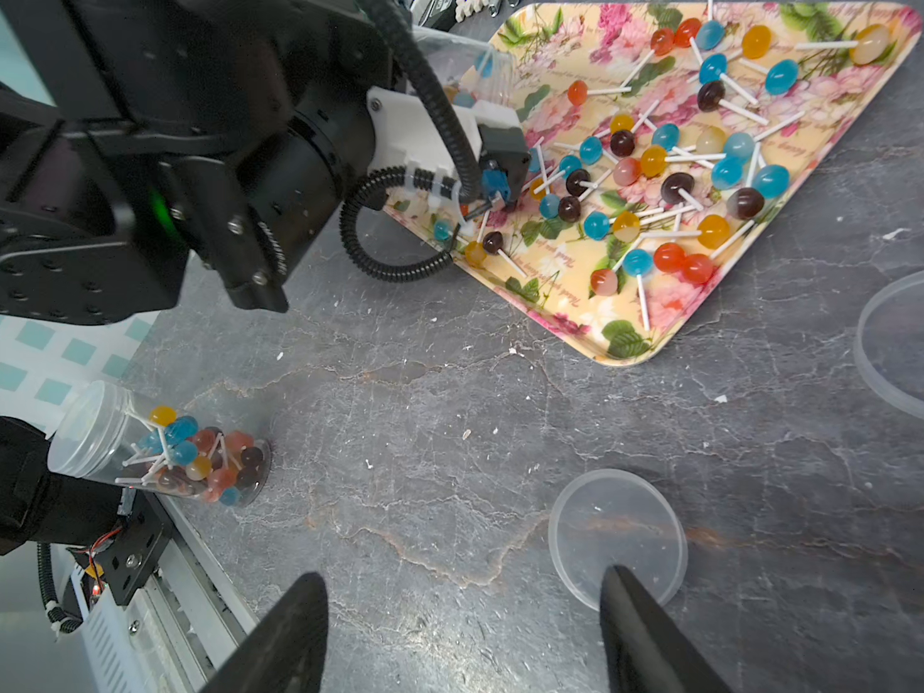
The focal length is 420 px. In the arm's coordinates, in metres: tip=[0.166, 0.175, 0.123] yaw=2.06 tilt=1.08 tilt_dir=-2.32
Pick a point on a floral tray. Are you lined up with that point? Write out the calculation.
Floral tray: pixel (616, 347)
Spot straight below the gripper: (599, 618)
Offset right in the image ≈ 0.029 m
Offset up in the image ≈ 0.116 m
Image right, in the arm's axes = (cos(yaw), sin(yaw)) = (cos(2.06), sin(2.06)) = (-0.470, 0.883)
Image up, in the arm's axes = (-sin(yaw), cos(yaw)) = (-0.883, -0.470)
Move = offset right × image right + offset up × image up = 0.029 × (-0.470, 0.883) + 0.116 × (-0.883, -0.470) = (-0.116, -0.029) m
Goal = tip + move = (0.166, 0.175) + (-0.116, -0.029) = (0.050, 0.146) m
Distance to move = √((-0.116)² + (-0.029)²) = 0.120 m
Lined up (within 0.02 m)? 0.120 ≥ 0.02, so no
